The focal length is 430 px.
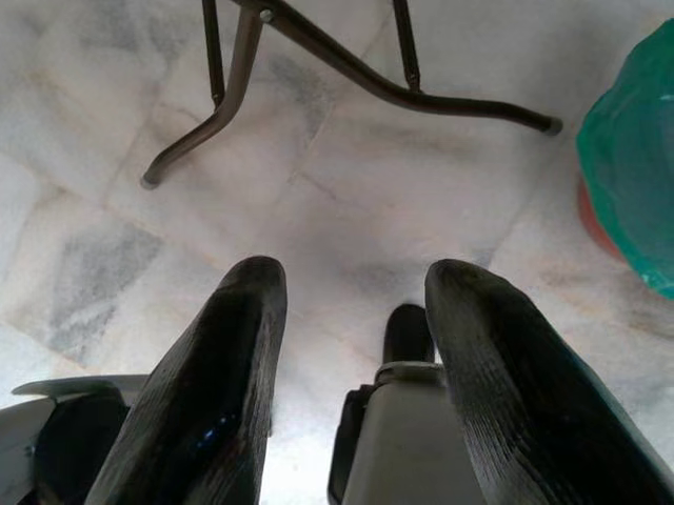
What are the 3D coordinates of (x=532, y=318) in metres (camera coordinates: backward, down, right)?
(-0.069, 0.011, 0.032)

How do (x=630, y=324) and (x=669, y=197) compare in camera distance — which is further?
(x=630, y=324)

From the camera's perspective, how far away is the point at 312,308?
65.2 centimetres

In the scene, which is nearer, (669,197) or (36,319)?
(669,197)

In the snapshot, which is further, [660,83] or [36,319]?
[36,319]

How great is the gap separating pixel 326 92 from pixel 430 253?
29.9 cm

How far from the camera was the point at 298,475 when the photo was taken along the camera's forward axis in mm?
636

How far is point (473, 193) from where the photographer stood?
628mm

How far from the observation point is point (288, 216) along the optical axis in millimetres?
667

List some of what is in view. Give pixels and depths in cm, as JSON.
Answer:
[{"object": "black table legs", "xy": [316, 52], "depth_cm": 39.1}, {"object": "pale floor", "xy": [316, 209], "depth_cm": 66.1}]

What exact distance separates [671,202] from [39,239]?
0.881 meters

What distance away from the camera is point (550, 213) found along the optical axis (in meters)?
0.612

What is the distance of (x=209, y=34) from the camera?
2.206ft

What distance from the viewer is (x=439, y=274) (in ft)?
0.316

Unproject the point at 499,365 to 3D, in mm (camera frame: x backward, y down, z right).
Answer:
(-65, 18, 25)

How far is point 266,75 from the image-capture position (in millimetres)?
686

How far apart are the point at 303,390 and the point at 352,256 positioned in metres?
0.217

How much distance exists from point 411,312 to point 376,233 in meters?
0.130
